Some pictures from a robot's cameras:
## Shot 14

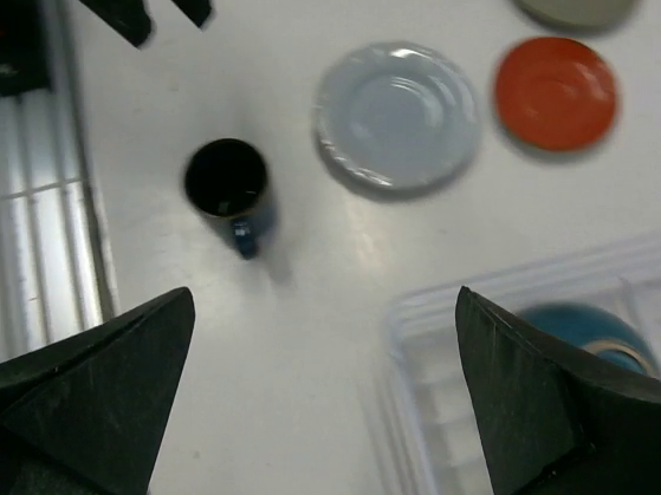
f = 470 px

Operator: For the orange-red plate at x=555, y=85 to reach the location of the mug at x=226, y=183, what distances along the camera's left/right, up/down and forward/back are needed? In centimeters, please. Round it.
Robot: 30 centimetres to the left; 10 centimetres down; 6 centimetres back.
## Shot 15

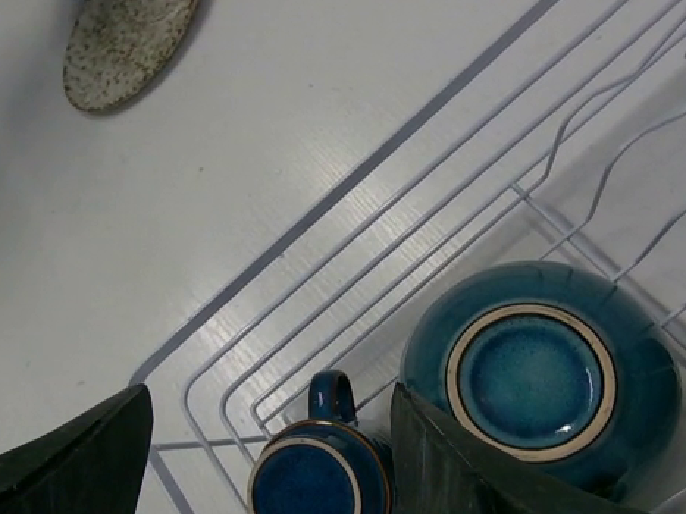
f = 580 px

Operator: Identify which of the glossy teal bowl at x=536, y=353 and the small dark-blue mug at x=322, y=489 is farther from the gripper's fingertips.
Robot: The glossy teal bowl.
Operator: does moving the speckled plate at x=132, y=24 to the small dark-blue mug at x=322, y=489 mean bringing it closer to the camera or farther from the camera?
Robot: Closer.
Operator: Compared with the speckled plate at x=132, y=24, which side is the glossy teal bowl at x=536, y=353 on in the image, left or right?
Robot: Right.
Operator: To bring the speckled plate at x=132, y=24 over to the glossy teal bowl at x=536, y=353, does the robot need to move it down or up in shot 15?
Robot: Down.
